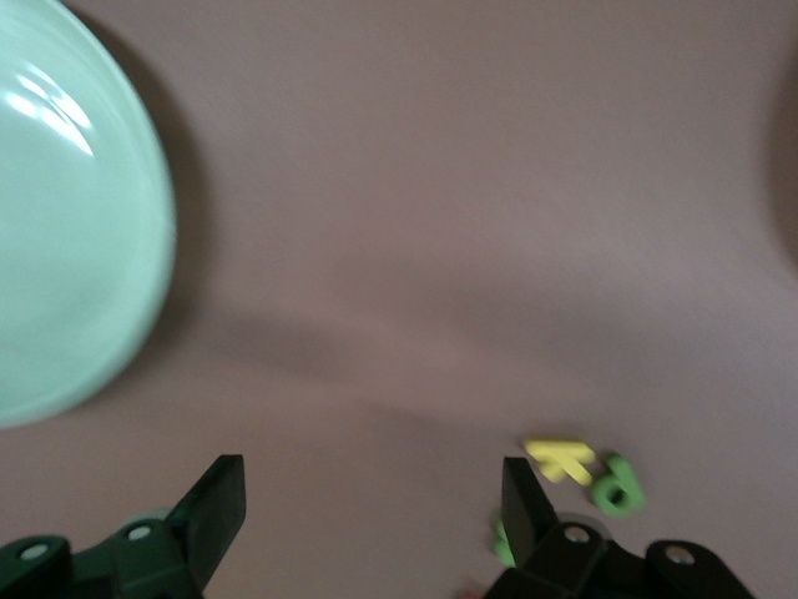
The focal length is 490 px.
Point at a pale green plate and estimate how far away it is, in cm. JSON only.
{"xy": [87, 215], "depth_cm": 22.3}
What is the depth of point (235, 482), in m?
0.145
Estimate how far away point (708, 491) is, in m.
0.275
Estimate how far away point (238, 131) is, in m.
0.223
